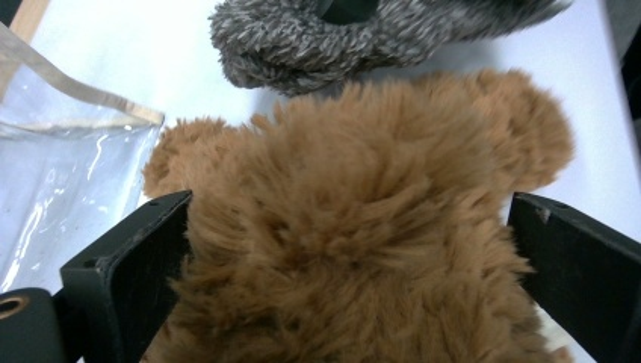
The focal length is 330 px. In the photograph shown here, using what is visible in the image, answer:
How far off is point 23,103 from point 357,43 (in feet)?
1.107

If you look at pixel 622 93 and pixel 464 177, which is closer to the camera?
pixel 464 177

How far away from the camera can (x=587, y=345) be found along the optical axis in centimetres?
7.0

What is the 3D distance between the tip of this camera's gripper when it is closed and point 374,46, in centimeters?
7.3

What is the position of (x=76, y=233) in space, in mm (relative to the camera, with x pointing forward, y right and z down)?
(248, -186, 39)

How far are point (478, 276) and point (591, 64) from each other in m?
0.190

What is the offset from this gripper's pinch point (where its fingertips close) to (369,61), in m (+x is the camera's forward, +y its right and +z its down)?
(0.036, 0.013, -0.063)

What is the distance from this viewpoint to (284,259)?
0.076 meters

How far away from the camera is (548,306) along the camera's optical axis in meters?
0.079

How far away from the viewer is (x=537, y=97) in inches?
5.08

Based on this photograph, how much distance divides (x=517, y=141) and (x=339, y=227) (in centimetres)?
8.7

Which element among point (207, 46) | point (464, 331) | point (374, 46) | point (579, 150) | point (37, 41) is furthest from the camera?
point (37, 41)

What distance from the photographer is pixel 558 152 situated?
12.6 cm

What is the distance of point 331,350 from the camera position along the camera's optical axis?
2.75 inches

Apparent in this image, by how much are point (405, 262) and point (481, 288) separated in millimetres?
18

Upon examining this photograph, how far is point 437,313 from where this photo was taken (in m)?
0.072

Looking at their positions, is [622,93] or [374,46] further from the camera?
[622,93]

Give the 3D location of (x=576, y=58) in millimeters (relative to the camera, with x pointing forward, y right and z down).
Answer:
(194, 152, -74)

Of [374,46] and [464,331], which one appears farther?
[374,46]

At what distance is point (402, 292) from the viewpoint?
0.242 feet

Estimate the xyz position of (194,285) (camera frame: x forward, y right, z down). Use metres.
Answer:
(0.078, -0.030, 0.025)

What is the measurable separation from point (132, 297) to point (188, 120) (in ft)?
0.710

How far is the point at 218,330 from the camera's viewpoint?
0.074m

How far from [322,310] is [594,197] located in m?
0.174

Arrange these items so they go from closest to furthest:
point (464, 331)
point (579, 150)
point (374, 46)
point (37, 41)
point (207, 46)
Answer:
point (464, 331) → point (374, 46) → point (579, 150) → point (207, 46) → point (37, 41)

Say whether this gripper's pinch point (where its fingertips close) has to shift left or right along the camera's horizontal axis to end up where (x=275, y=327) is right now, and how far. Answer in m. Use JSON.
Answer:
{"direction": "left", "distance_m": 0.020}

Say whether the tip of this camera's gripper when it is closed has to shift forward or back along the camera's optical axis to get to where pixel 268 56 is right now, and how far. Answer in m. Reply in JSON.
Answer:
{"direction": "forward", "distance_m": 0.025}
